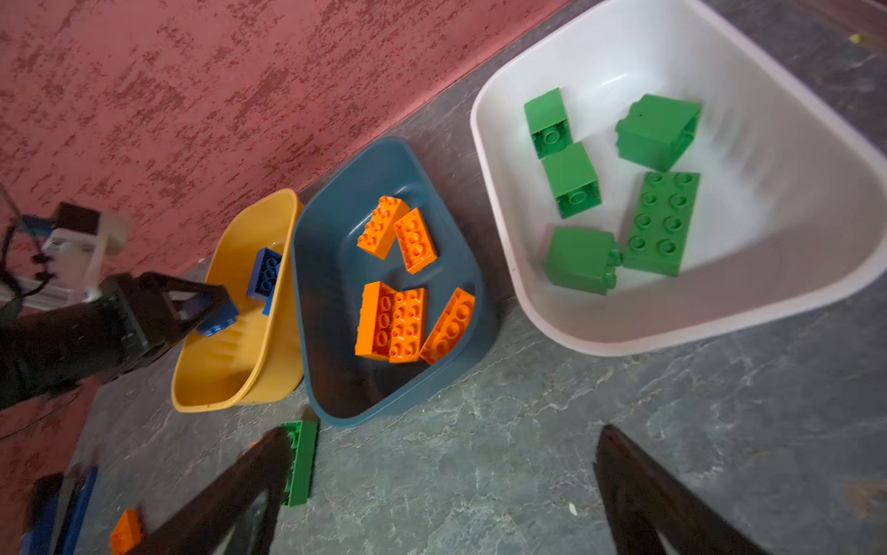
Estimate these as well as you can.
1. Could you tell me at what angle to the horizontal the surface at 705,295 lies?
4°
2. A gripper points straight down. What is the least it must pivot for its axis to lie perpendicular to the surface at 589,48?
81°
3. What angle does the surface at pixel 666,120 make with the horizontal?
1°
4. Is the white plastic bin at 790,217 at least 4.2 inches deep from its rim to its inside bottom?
no
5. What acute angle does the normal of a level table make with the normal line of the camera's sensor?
37°
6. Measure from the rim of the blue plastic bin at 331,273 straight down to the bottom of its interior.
2.5 inches
